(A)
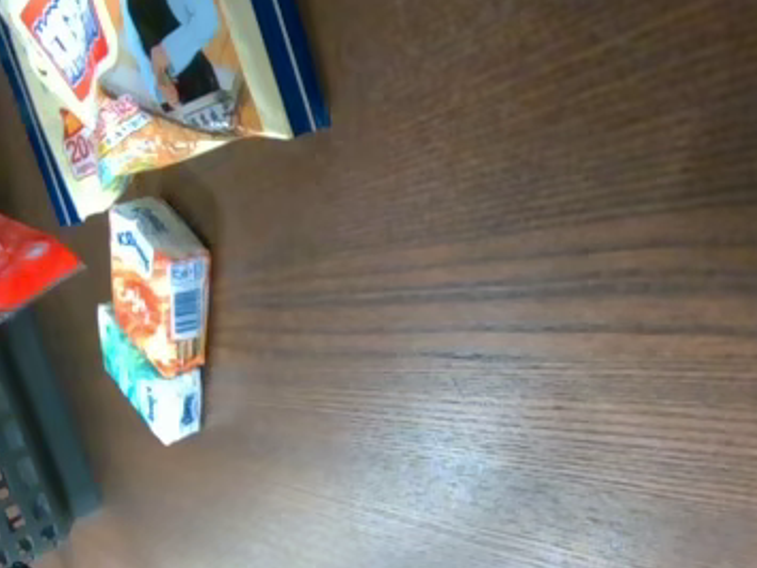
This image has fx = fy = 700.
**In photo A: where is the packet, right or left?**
left

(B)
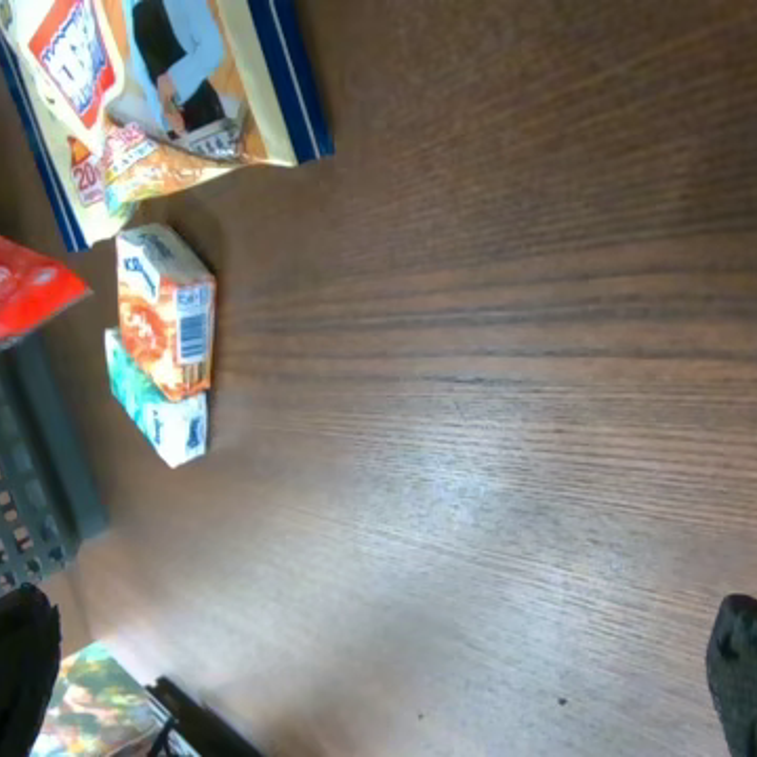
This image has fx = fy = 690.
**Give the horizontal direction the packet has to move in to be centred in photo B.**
right

